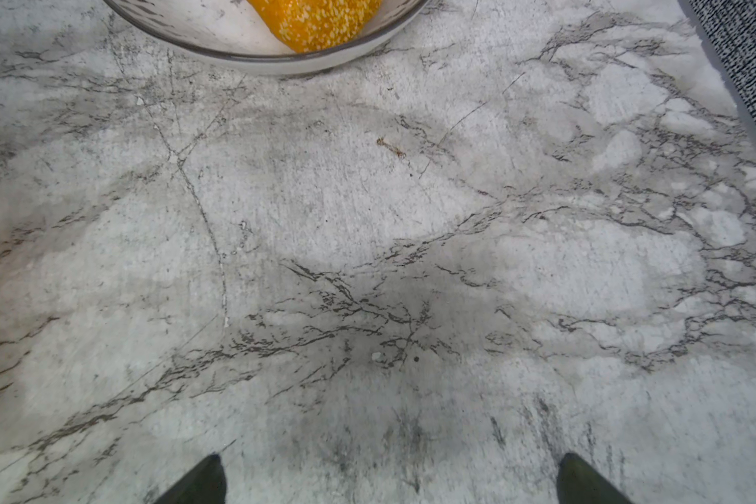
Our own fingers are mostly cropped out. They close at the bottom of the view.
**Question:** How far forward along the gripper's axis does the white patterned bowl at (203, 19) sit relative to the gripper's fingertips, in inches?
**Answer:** 7.4 inches

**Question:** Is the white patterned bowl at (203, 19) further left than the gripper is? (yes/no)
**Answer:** Yes

